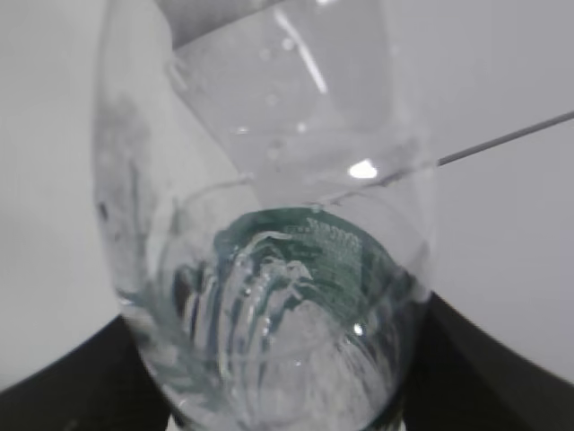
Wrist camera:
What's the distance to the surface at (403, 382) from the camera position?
10.5 cm
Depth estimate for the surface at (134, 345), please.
8.2 cm
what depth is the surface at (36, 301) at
29.3 cm
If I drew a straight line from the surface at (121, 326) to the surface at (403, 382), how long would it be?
6.5 cm
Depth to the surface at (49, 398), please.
6.5 cm
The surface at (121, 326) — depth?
8.9 cm
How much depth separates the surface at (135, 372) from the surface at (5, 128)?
24.2 cm
